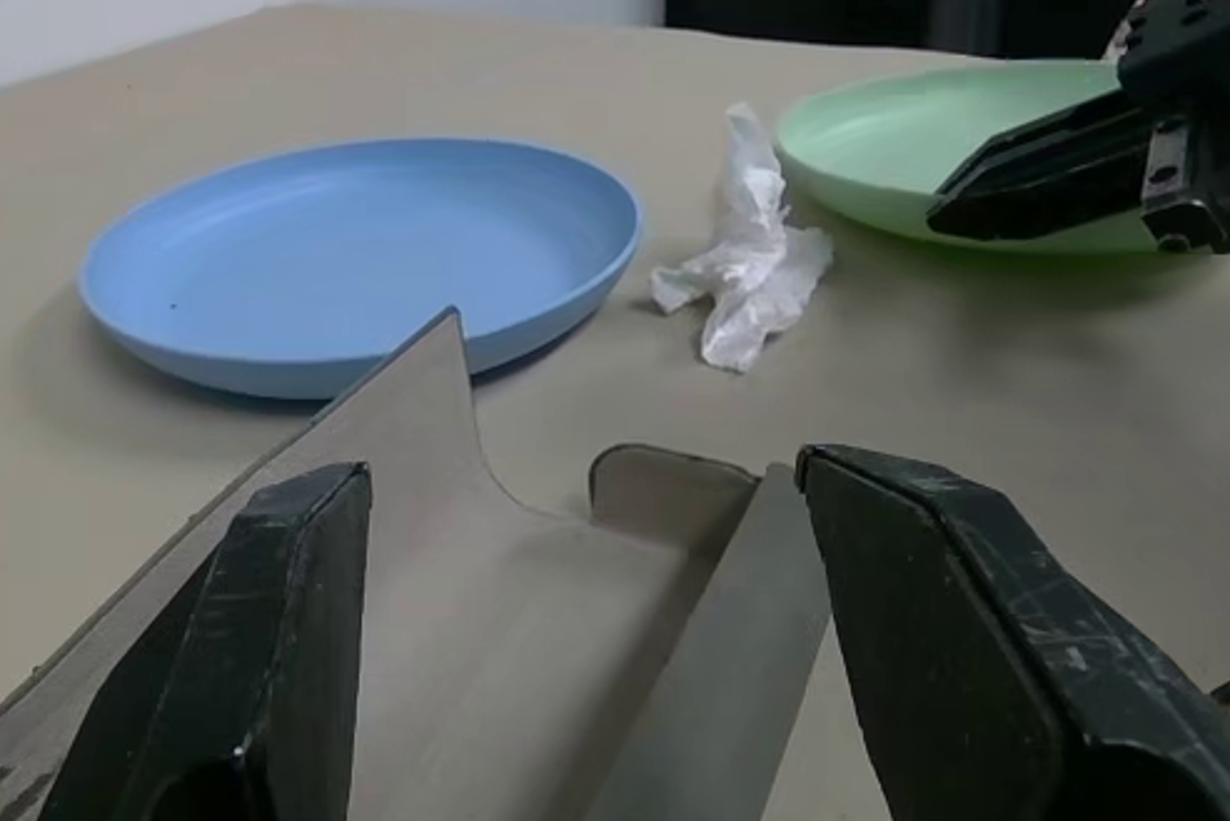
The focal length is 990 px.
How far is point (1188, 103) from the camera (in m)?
0.23
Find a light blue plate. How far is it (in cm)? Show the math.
Location: (273, 275)
Opposite edges: (94, 313), (640, 217)
Apparent size = sqrt((640 - 94)**2 + (313 - 217)**2) = 554 px
Actual size ~ 18.1 cm
Depth = focal length * actual size / apparent size = 990 * 18.1 / 554 = 32.3 cm
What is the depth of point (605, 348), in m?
0.30
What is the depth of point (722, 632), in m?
0.16
